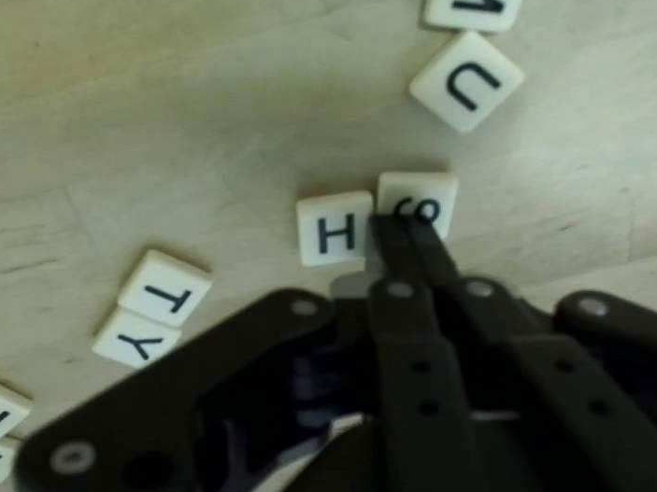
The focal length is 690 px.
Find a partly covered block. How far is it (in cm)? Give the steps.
Location: (419, 194)
Edge pixels: (377, 192), (453, 206)
Apparent size = √((453 - 377)² + (206 - 192)²) = 77 px
Physical size ≈ 2.0 cm
Depth = focal length · physical size / apparent size = 690 · 2.0 / 77 = 17.9 cm
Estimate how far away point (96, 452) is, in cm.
8.6
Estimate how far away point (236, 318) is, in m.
0.117
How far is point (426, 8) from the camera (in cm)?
14.1
